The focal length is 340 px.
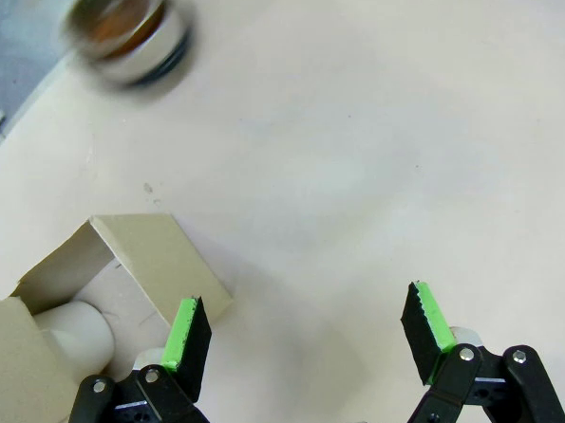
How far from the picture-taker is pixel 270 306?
23.9 cm

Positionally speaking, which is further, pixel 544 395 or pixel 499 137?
pixel 499 137

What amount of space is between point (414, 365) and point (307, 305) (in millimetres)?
92

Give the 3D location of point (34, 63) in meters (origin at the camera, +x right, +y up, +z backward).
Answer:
(-1.323, 0.795, -1.376)

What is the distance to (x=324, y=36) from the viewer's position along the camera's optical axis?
0.805 feet

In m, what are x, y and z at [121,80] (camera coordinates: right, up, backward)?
(-0.138, 0.113, -0.258)

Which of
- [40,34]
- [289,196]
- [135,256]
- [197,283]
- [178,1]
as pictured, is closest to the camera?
[135,256]

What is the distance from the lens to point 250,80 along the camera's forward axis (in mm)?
253

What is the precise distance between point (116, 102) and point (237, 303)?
20.2cm

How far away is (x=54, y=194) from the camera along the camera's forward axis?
0.277m

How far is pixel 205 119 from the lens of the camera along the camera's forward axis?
25.6 centimetres

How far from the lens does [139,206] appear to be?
0.261 metres

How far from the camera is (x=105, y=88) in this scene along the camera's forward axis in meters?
0.274

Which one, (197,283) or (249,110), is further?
(249,110)

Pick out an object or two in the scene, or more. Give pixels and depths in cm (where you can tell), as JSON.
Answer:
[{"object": "jug", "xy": [127, 30]}, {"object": "brown cardboard carrier", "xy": [135, 261], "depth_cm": 16.9}]

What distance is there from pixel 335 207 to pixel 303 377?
0.416 ft

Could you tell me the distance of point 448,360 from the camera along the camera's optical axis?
85mm

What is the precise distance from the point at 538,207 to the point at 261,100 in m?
0.229
